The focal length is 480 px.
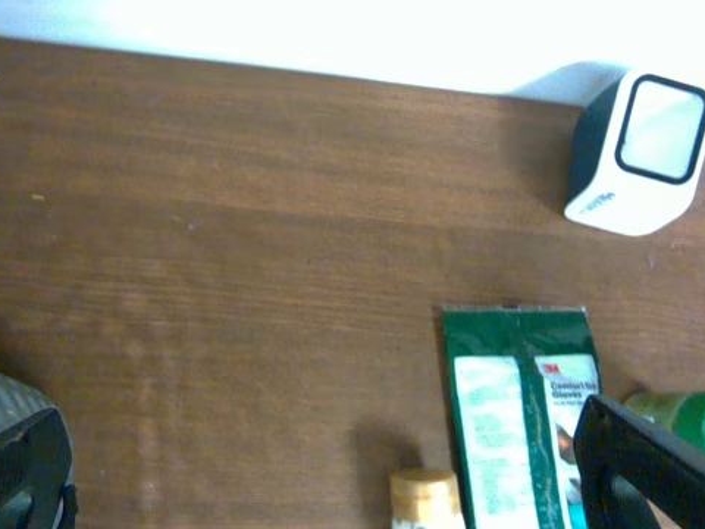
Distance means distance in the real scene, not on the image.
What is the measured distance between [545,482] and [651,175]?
0.895ft

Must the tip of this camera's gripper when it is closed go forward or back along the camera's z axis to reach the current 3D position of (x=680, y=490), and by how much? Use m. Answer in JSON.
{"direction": "back", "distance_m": 0.026}

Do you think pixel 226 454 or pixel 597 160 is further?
pixel 597 160

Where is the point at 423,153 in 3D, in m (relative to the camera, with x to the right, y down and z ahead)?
(0.067, -0.107, 0.467)

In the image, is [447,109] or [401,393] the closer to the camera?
[401,393]

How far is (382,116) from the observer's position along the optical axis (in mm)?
470

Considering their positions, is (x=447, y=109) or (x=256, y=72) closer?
(x=256, y=72)

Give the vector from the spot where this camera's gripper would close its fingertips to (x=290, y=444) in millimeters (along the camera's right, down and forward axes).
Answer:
(-39, 105, 269)

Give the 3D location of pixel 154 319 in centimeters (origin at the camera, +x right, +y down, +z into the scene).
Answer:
(-15.8, 4.4, 36.8)

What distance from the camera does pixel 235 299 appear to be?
0.39 m

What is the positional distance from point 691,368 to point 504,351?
189mm

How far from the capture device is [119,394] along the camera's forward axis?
34.6 cm

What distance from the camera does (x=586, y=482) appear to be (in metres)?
0.09

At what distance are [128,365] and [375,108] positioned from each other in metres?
0.32

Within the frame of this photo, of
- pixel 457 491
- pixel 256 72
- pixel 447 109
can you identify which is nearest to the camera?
pixel 457 491

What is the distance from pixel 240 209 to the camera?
1.349ft

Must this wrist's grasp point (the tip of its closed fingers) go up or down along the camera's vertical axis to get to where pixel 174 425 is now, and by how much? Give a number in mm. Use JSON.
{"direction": "down", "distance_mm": 88}

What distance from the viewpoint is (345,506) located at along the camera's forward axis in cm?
36.0

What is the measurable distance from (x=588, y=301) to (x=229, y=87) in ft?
1.28

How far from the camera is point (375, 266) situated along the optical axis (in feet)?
1.39

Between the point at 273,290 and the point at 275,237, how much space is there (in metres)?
0.05

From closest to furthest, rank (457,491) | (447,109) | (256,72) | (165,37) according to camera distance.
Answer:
(457,491) < (165,37) < (256,72) < (447,109)

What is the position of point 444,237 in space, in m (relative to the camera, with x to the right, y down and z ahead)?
(0.083, -0.025, 0.446)

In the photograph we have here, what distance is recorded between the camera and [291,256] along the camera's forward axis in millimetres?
409

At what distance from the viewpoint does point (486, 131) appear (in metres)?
0.49

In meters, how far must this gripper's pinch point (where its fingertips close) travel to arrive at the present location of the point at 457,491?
0.30

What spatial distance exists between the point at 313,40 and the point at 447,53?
0.410ft
